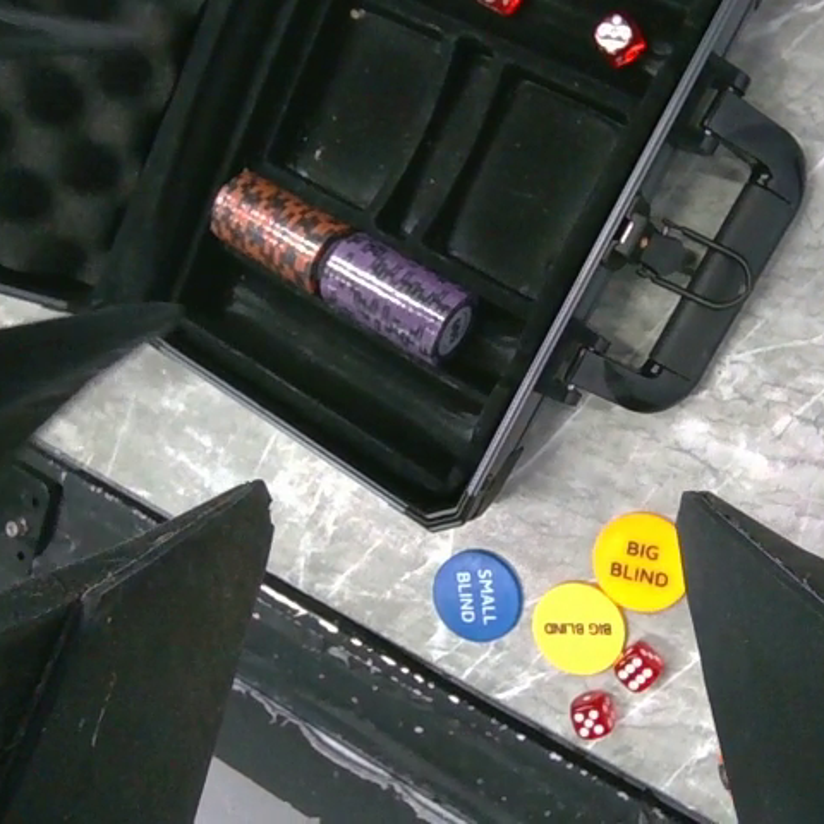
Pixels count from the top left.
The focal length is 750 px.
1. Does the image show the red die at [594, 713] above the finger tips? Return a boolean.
False.
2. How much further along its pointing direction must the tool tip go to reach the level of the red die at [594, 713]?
Approx. 39 millimetres.
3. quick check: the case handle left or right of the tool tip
Right, no doubt.
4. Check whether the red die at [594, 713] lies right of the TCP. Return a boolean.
True
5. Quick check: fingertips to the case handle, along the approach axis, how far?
Estimated 145 millimetres.
